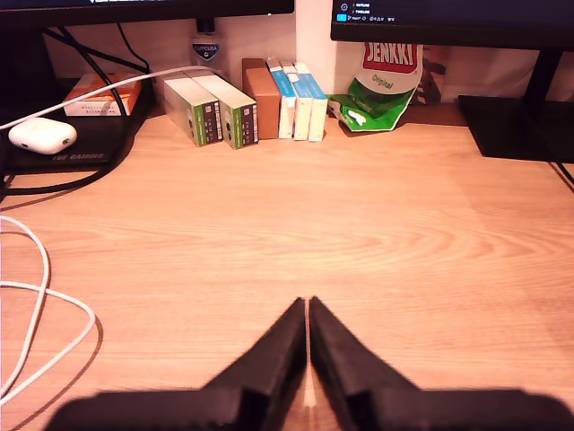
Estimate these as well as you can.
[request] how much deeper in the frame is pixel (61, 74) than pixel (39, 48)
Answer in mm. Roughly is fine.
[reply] 97 millimetres
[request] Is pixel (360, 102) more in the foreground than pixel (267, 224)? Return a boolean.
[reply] false
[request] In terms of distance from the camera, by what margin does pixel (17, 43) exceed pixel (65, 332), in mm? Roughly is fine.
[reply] 209 millimetres
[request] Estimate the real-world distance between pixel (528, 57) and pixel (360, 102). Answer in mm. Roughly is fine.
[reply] 236 millimetres
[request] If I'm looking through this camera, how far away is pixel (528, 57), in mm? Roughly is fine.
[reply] 554 millimetres
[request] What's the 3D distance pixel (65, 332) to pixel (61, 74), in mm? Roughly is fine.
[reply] 465 millimetres
